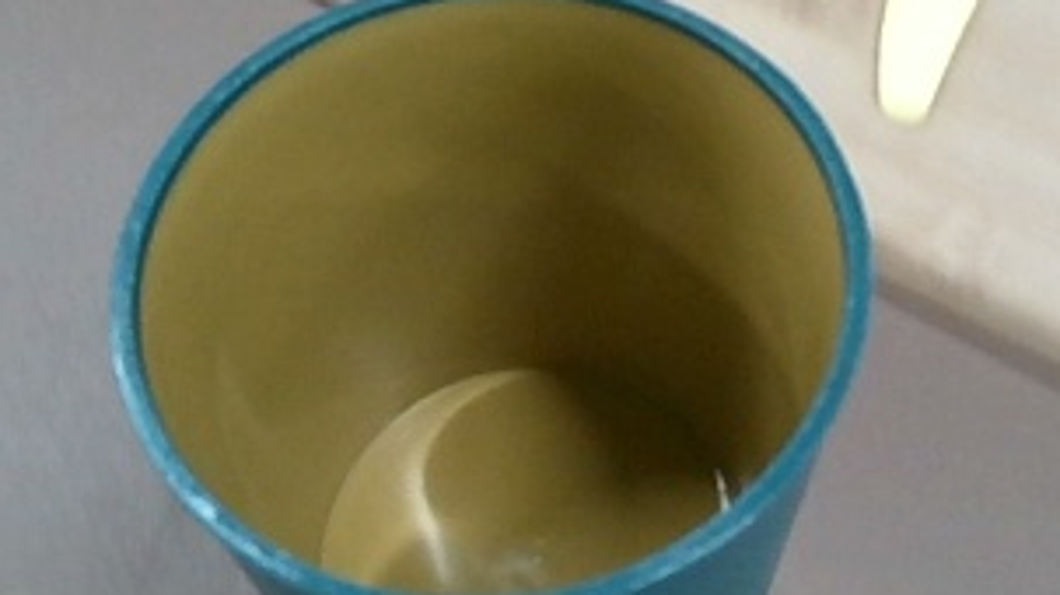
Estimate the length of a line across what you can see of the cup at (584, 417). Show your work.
Real size: about 6.7 cm
Edge pixels: (256, 585), (868, 274)
Size in pixels = sqrt((868 - 256)^2 + (585 - 274)^2) = 686 px
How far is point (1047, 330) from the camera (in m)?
0.29
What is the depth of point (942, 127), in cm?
31.4
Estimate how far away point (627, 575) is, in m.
0.12
